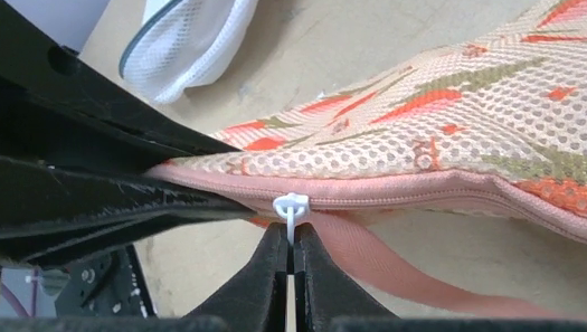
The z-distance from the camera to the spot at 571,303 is 20cm.
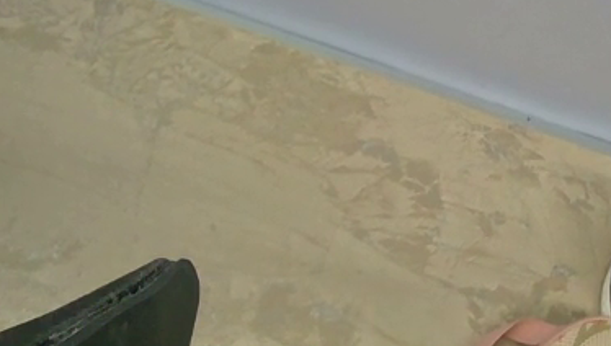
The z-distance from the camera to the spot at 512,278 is 54cm.
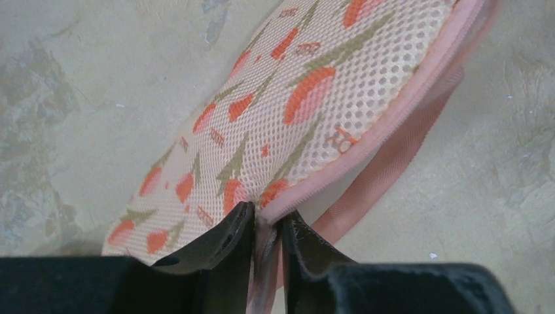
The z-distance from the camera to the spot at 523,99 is 22cm.
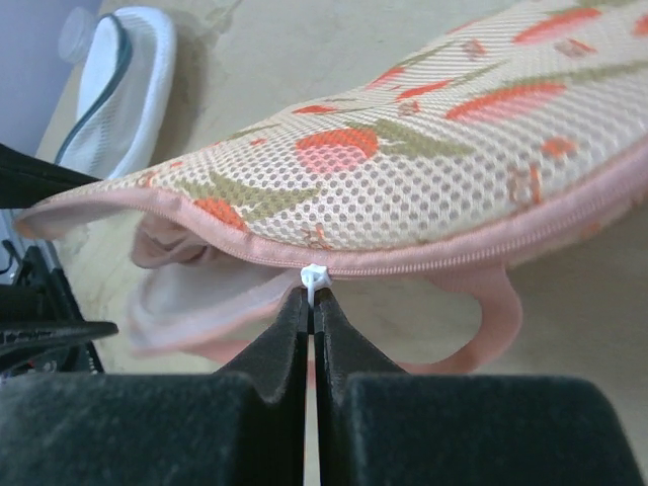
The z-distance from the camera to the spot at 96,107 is 36cm.
